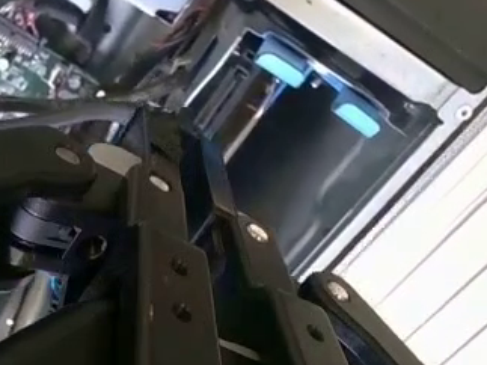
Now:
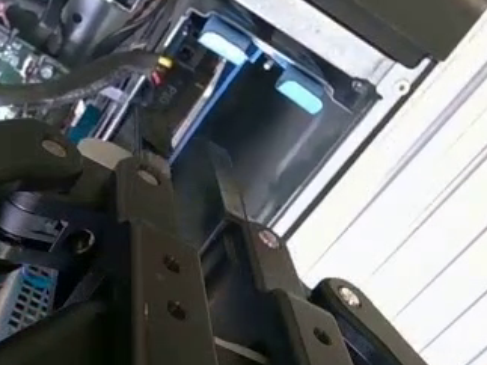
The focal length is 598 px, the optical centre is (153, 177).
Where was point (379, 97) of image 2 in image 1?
[439, 122]
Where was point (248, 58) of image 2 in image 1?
[303, 79]
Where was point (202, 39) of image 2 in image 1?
[258, 61]
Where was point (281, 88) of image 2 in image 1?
[338, 111]
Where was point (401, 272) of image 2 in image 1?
[426, 286]
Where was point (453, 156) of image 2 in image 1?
[482, 171]
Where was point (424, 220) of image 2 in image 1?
[450, 235]
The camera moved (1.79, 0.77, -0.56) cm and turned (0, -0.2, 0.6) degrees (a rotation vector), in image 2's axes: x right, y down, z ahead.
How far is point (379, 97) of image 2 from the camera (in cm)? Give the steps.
Match in image 1: (439, 122)
Lens distortion: small
Corrected for the turn = (439, 122) rotated by (0, 0.2, -0.6) degrees = (441, 119)
Parallax in x = 441 − 379 = 62 px
Pixels from centre = 441 − 153 = 288 px
Depth = (focal length × move right − pixels from centre × move ahead) ÷ parallax = (598 × 1.79 − 288 × (-0.56)) ÷ 62 = (1070.42 − (-161.28)) ÷ 62 = 1231.7 ÷ 62 = 19.9 cm
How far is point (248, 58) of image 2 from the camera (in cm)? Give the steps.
Match in image 1: (303, 79)
Lens distortion: small
Corrected for the turn = (303, 79) rotated by (0, 0.2, -0.6) degrees = (304, 77)
Parallax in x = 304 − 248 = 56 px
Pixels from centre = 304 − 153 = 151 px
Depth = (focal length × move right − pixels from centre × move ahead) ÷ parallax = (598 × 1.79 − 151 × (-0.56)) ÷ 56 = (1070.42 − (-84.56)) ÷ 56 = 1154.98 ÷ 56 = 20.6 cm
